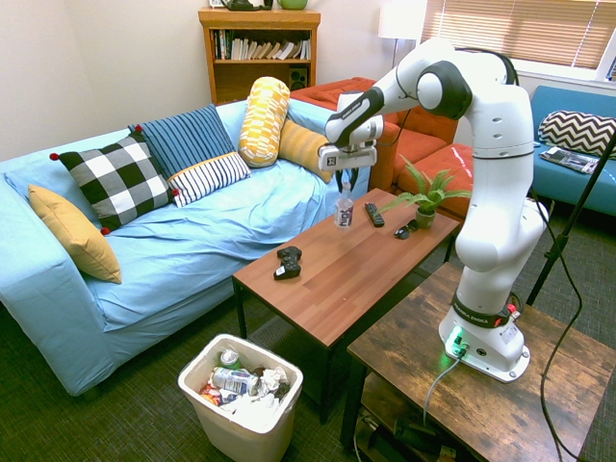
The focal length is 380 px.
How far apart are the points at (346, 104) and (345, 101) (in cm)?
1.0
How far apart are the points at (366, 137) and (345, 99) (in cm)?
13.5
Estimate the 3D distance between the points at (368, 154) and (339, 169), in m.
0.108
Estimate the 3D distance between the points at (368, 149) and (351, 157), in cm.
5.9
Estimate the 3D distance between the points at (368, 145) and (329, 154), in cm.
12.8
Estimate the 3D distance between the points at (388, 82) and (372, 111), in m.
0.074
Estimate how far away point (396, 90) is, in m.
0.895
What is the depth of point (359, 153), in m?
1.271
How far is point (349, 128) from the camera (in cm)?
102.4
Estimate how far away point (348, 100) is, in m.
1.133
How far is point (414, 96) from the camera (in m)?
0.886
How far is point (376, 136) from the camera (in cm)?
112.8
